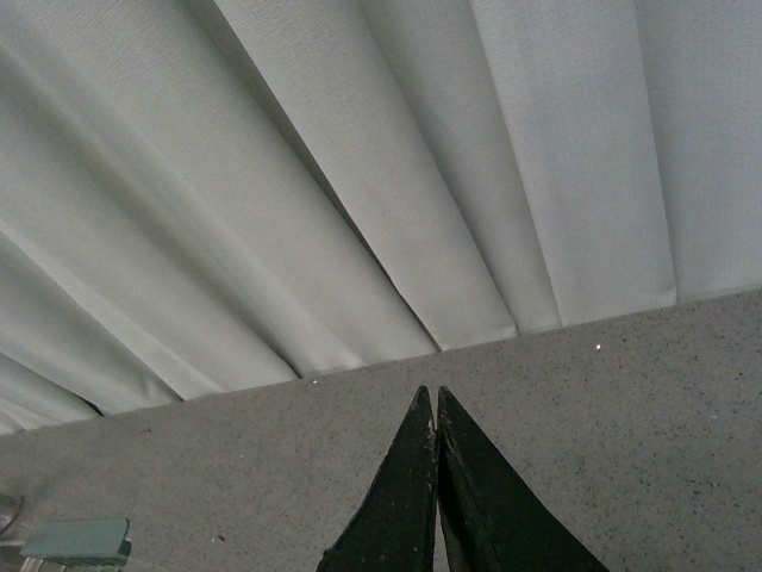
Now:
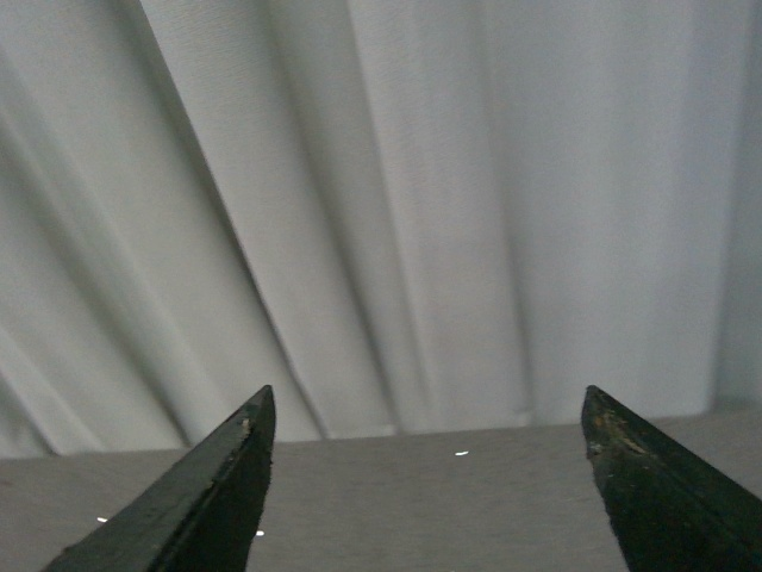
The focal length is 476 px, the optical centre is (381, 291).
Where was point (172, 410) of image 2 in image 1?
[276, 345]
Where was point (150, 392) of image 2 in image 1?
[252, 332]
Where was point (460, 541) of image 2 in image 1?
[615, 442]
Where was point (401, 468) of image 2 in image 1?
[531, 371]
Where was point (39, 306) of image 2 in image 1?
[124, 267]
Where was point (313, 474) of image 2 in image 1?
[434, 389]
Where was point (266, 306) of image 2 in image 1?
[354, 222]
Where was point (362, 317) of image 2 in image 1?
[463, 214]
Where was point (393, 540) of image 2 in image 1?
[537, 448]
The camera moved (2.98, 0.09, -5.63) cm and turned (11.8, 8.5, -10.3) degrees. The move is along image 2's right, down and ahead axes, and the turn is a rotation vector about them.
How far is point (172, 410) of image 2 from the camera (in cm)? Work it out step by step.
Match in image 1: (276, 345)
Lens distortion: small
Corrected for the turn = (276, 345) rotated by (-11.8, -8.5, 10.3) degrees = (174, 424)
Parallax in y = 424 - 410 = 14 px
Pixels from centre = 424 - 291 = 133 px
Depth = (focal length * move down - pixels from centre * move ahead) / parallax = (476 * 0.09 - 133 * (-5.63)) / 14 = (42.84 - (-748.79)) / 14 = 791.63 / 14 = 56.5 cm
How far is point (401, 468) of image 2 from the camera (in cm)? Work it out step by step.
Match in image 1: (531, 371)
Lens distortion: small
Corrected for the turn = (531, 371) rotated by (-11.8, -8.5, 10.3) degrees = (437, 493)
Parallax in x = 437 - 401 = 36 px
Pixels from centre = 437 - 381 = 56 px
Depth = (focal length * move right - pixels from centre * move ahead) / parallax = (476 * 2.98 - 56 * (-5.63)) / 36 = (1418.48 - (-315.28)) / 36 = 1733.76 / 36 = 48.2 cm
